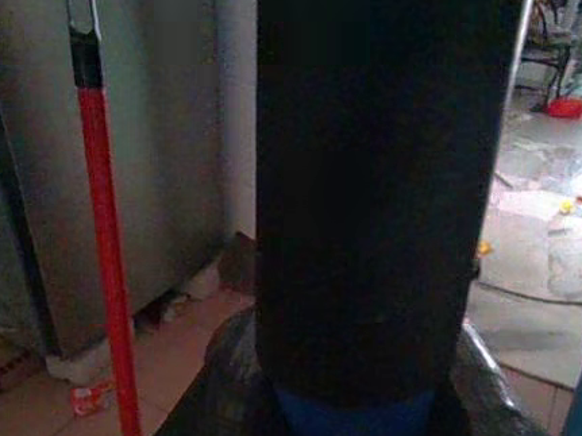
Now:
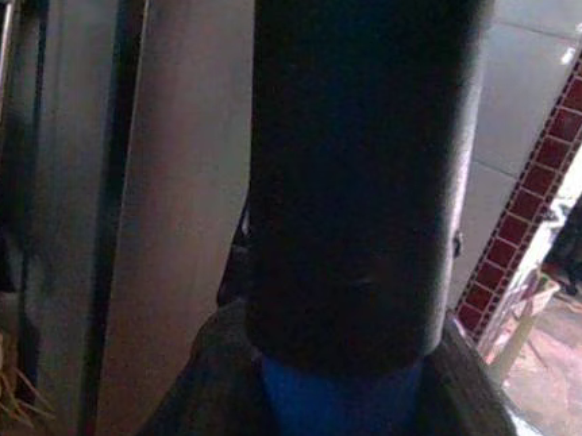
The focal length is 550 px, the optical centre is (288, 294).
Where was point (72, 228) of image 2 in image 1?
out of view
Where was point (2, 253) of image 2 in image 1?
out of view
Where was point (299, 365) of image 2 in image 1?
on the gripper
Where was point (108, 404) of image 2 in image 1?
[56, 298]
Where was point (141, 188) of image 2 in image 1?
[11, 95]
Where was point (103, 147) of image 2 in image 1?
out of view
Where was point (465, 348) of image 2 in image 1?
on the gripper
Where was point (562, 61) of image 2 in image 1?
out of view
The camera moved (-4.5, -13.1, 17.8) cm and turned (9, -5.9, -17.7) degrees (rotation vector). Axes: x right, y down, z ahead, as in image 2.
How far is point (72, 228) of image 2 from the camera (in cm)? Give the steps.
In image 1: out of view, so can't triangulate
Depth ≈ 84.7 cm
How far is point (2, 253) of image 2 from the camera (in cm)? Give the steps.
In image 1: out of view, so can't triangulate
Depth ≈ 101.6 cm
